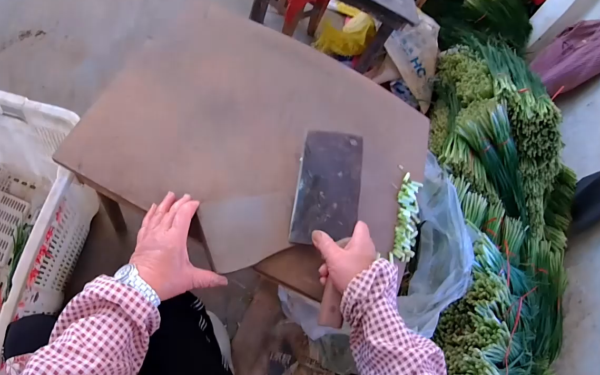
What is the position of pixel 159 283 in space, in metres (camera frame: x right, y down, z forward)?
(-0.157, 0.109, 0.330)

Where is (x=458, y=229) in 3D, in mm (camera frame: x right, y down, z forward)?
(388, 88, 712)

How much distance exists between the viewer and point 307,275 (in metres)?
0.454

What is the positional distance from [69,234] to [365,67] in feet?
3.693

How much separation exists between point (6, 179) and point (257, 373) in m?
0.920

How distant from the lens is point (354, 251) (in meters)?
0.410

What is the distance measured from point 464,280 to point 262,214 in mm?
511

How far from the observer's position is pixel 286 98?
0.566m

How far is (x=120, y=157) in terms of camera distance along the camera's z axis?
414 millimetres

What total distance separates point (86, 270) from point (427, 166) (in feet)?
3.100

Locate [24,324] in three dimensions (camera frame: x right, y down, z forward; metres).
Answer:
(-0.384, 0.194, 0.304)

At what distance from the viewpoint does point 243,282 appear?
0.821 meters

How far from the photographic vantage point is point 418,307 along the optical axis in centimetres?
69.1

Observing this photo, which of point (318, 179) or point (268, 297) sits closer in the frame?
point (318, 179)

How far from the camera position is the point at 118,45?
0.921 m

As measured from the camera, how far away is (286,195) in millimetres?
486

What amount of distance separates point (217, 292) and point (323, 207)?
0.462 m

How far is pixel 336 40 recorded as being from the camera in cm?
123.8

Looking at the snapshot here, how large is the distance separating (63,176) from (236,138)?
29.6cm
